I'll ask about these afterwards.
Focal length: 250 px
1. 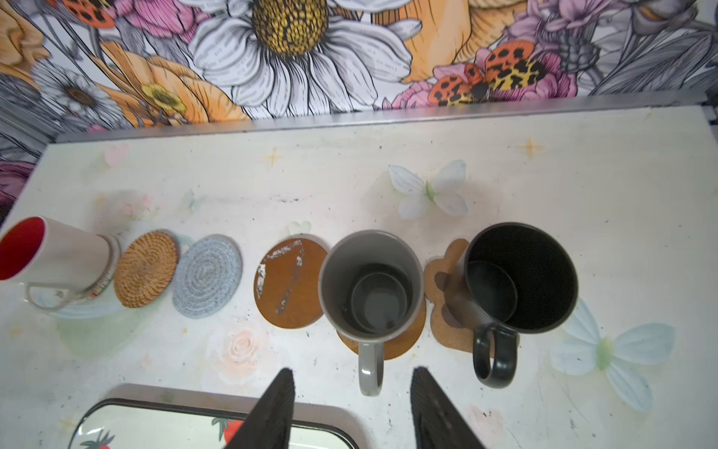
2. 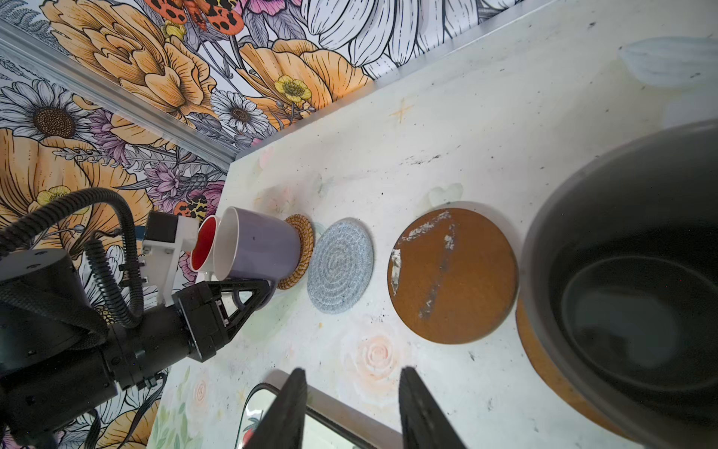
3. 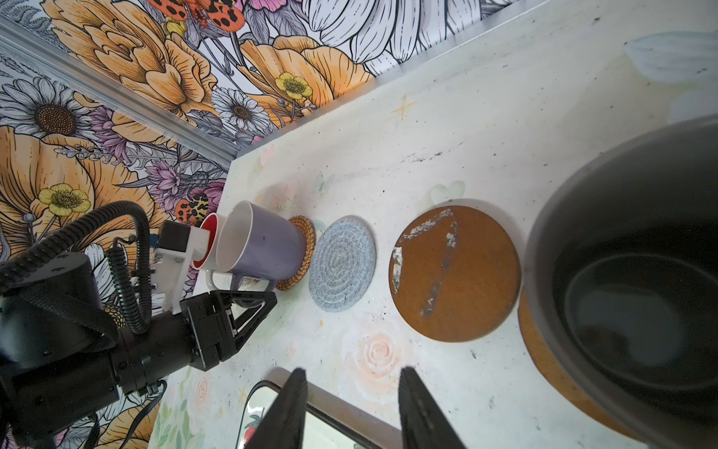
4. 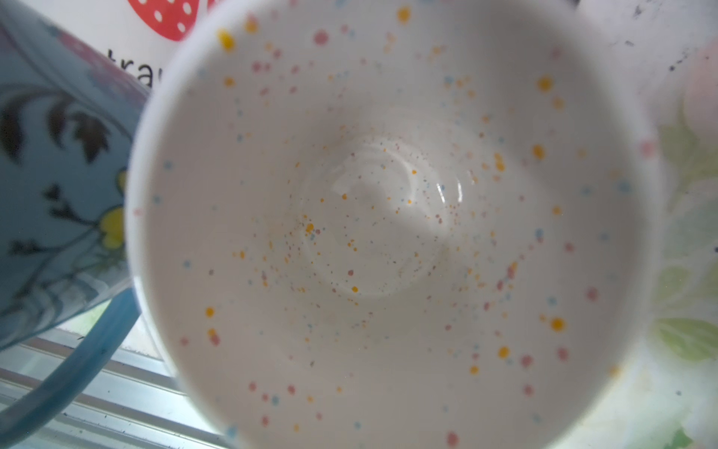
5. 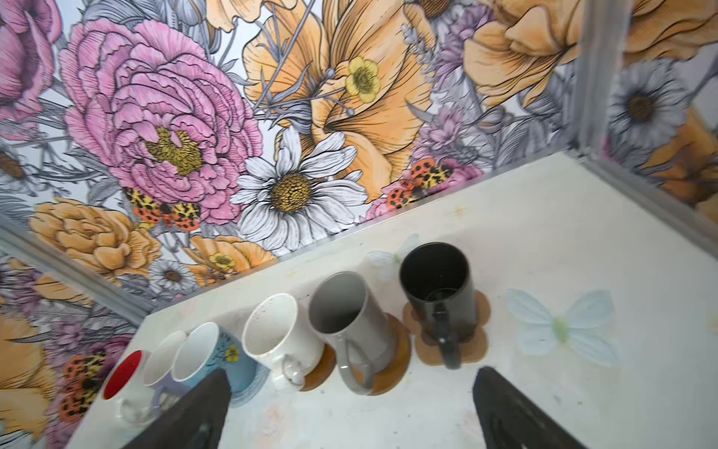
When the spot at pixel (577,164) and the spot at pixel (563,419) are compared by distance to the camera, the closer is the spot at pixel (563,419).
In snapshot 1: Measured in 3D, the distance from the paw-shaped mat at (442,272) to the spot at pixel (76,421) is 50.2 cm.
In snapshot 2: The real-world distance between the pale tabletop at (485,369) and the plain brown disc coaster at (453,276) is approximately 6.7 cm.
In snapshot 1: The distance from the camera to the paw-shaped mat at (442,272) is 30.1 cm.
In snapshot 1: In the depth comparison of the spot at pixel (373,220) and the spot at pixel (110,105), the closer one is the spot at pixel (373,220).
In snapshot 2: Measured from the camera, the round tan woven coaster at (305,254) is 34.8 cm away.
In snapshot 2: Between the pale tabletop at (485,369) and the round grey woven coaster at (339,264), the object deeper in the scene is the round grey woven coaster.
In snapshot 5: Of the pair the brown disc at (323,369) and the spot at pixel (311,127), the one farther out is the spot at pixel (311,127).
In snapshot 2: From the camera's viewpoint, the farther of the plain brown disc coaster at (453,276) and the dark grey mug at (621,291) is the plain brown disc coaster.
